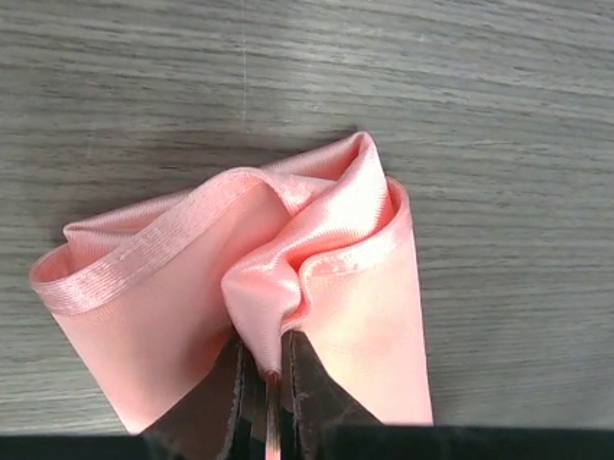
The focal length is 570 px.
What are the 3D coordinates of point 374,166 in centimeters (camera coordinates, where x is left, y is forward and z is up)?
(-1.6, 13.5, 1.5)

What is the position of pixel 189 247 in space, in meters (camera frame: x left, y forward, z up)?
(0.026, 0.125, -0.004)

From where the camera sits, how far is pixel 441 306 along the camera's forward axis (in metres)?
0.176

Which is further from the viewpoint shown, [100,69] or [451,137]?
[451,137]

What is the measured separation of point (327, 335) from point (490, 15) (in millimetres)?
85

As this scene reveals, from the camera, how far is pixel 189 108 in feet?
0.400

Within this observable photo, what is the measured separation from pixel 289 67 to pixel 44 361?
9.4 cm

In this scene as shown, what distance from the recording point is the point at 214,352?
0.136 meters

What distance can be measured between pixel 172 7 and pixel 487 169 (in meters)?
0.091

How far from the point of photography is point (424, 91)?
13.8cm

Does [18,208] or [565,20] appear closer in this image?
[18,208]

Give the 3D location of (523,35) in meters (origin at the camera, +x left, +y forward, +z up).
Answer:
(-0.051, 0.139, 0.046)

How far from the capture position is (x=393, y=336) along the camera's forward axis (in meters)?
0.158

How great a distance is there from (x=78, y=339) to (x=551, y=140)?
5.19 inches

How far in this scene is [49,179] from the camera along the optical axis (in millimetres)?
119

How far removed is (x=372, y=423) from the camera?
82 millimetres

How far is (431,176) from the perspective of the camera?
15.1 centimetres

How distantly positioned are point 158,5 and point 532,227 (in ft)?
0.398

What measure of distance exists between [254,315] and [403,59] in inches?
2.65

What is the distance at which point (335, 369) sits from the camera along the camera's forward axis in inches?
5.98
